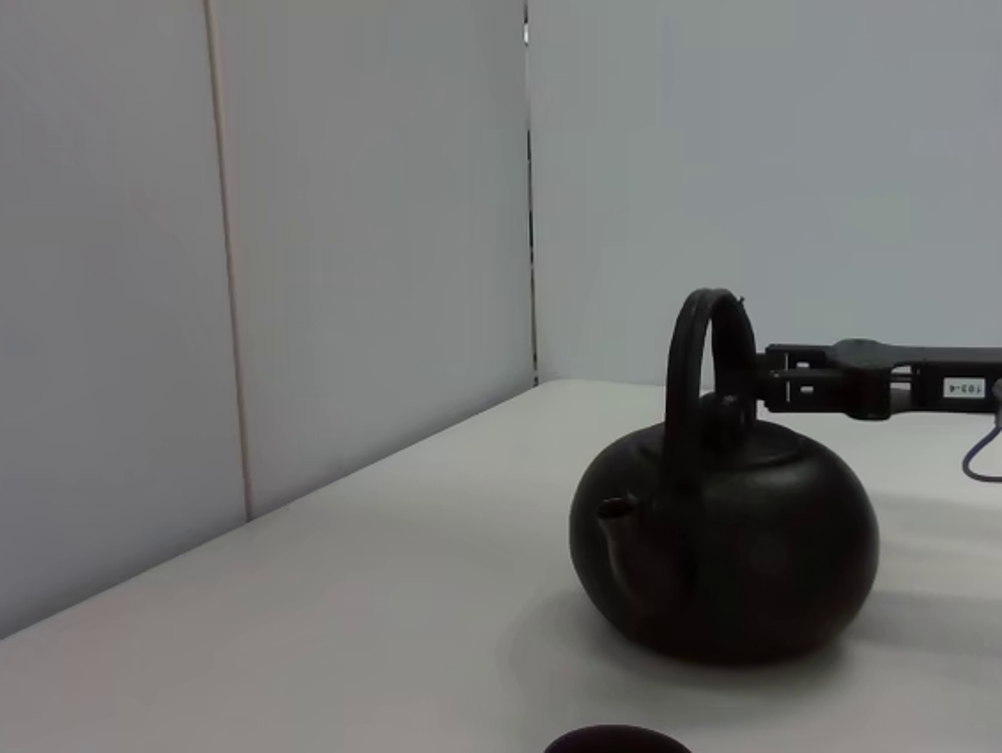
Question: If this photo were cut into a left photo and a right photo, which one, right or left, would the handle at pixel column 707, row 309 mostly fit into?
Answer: Right

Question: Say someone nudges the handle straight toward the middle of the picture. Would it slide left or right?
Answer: Left

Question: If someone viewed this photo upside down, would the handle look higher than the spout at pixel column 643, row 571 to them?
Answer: No

